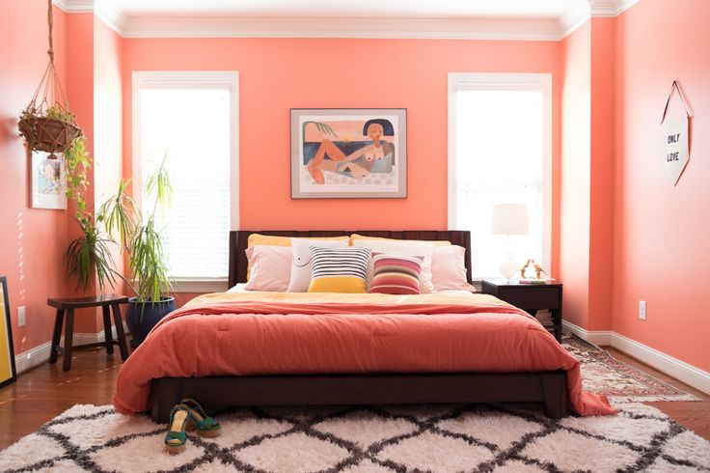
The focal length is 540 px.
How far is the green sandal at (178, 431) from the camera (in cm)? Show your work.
Edge pixels: (182, 404), (172, 453)
Real span ≈ 22.9 cm
Apparent span = √((182 - 172)² + (453 - 404)²) = 50 px
Depth = focal length · real span / apparent span = 540 · 22.9 / 50 = 247.3 cm
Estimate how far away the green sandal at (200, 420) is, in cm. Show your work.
Edge pixels: (181, 400), (218, 435)
Real span ≈ 24.6 cm
Apparent span = √((218 - 181)² + (435 - 400)²) = 51 px
Depth = focal length · real span / apparent span = 540 · 24.6 / 51 = 260.5 cm
